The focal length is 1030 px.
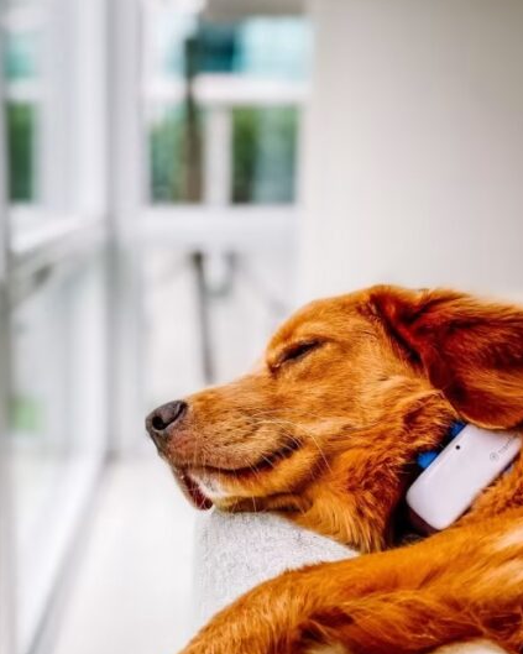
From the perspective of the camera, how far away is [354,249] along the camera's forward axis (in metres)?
0.81

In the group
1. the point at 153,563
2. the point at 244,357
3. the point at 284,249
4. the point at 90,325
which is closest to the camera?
the point at 244,357

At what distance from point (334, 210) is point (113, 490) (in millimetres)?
672

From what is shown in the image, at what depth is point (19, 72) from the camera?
214 cm

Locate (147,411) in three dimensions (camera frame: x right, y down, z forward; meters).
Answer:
(-0.08, 0.06, 0.72)

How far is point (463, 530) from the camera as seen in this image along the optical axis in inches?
21.2

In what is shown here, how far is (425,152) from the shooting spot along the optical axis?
35.5 inches

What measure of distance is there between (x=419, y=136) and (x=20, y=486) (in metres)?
1.72

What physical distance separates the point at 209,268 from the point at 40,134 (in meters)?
2.16

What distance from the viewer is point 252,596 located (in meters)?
0.54

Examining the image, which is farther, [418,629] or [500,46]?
[500,46]

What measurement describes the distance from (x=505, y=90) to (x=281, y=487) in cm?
47

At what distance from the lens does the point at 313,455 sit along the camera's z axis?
0.57 metres

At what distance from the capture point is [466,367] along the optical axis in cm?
56

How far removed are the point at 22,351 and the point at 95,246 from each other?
37cm

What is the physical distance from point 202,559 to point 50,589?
1034 mm

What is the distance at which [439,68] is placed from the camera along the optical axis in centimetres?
90

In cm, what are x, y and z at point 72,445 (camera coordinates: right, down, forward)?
(-46, 29, 247)

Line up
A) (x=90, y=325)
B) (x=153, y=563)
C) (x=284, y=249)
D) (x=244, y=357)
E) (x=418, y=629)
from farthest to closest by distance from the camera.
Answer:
(x=90, y=325) > (x=153, y=563) > (x=284, y=249) > (x=244, y=357) > (x=418, y=629)

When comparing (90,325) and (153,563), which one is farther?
(90,325)

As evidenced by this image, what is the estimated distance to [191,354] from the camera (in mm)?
832

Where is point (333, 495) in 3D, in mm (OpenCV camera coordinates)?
(40, 94, 573)

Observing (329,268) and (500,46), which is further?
(500,46)
